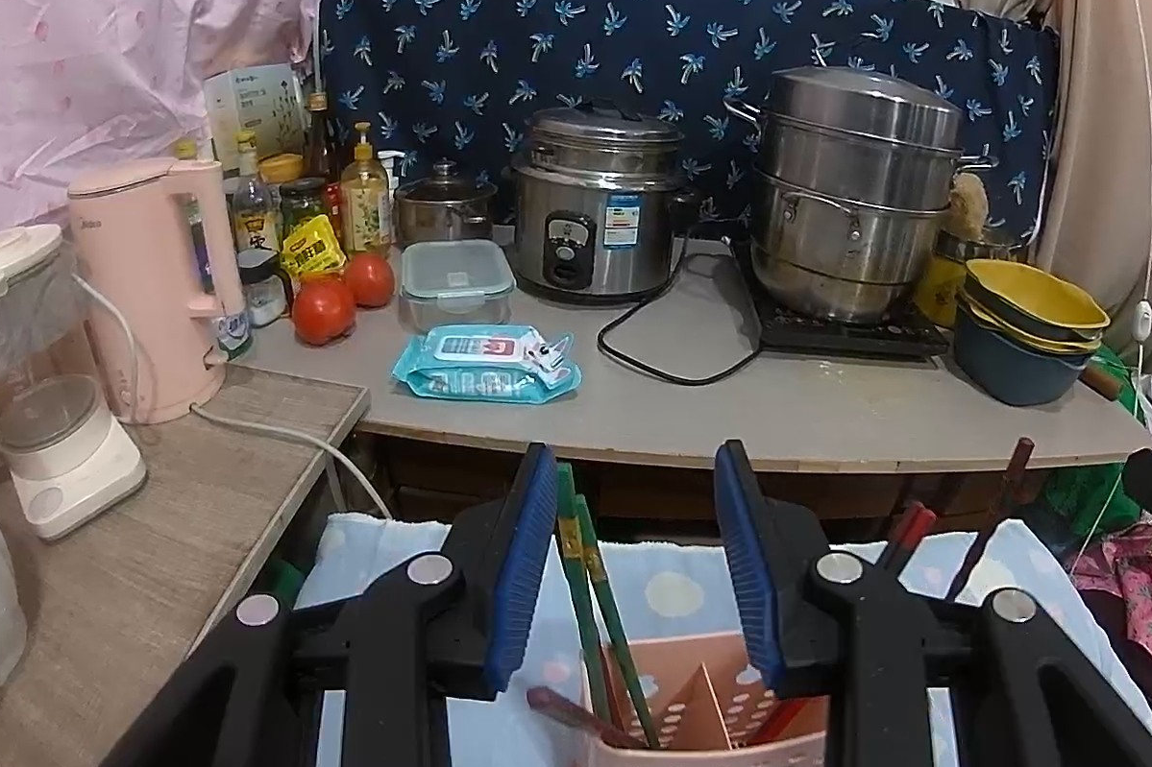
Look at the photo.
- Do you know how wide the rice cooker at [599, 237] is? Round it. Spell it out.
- Twenty-three centimetres.
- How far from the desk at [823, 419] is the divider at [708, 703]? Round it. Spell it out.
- Forty-four centimetres.
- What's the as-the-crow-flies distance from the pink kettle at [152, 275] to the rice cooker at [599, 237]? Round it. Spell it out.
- Fifty-five centimetres.
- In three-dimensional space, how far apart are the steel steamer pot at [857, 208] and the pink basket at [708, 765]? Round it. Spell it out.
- Sixty-three centimetres.
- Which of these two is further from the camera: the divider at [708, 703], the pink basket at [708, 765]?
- The divider.
